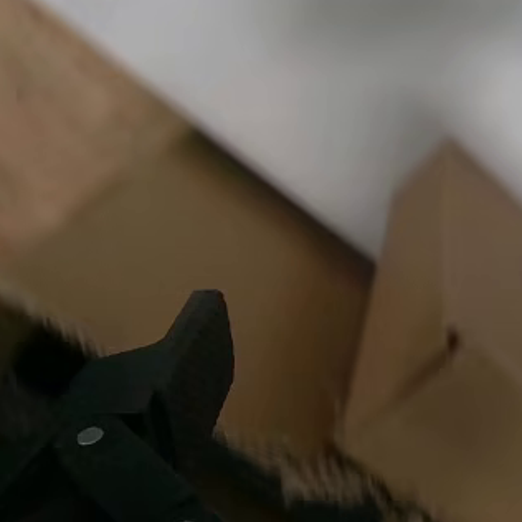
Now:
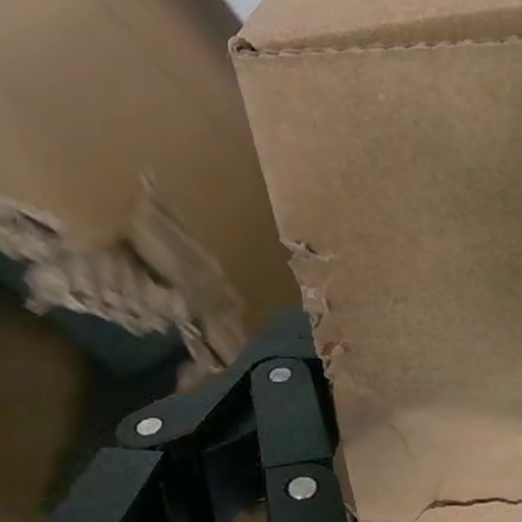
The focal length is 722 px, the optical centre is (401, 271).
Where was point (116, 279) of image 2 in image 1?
[326, 469]
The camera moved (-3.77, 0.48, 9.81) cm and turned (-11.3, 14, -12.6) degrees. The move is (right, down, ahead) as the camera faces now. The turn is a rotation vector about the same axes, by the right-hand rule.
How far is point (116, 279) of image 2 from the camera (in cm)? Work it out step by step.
In image 1: (326, 469)
Lens distortion: small
With the camera's turn undone = (326, 469) rotated by (11.3, -14, 12.6) degrees = (118, 289)
Disparity in y = 289 - 279 = 10 px
Pixels from centre = 289 - 271 = 18 px
Depth = (focal length * move down - pixels from centre * move ahead) / disparity = (722 * 0.48 - 18 * 9.81) / 10 = (346.56 - 176.58) / 10 = 169.98 / 10 = 17.0 cm
